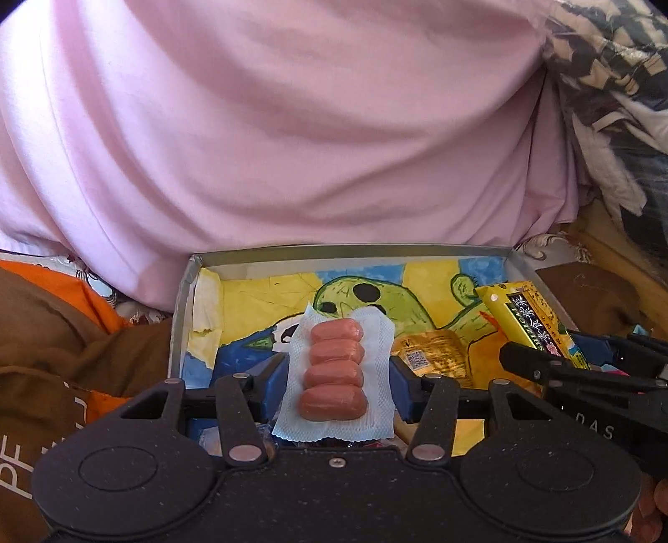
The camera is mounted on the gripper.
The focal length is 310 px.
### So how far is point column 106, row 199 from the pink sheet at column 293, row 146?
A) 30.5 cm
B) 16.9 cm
B

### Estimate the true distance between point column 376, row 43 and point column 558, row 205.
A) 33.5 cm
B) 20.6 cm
A

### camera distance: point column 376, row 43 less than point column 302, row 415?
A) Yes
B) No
B

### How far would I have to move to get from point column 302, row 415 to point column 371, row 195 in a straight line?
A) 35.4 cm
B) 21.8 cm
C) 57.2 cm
B

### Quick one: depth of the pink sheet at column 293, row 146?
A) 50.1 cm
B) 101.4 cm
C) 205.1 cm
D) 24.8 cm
D

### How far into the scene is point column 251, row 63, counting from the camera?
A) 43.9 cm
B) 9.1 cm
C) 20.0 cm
C

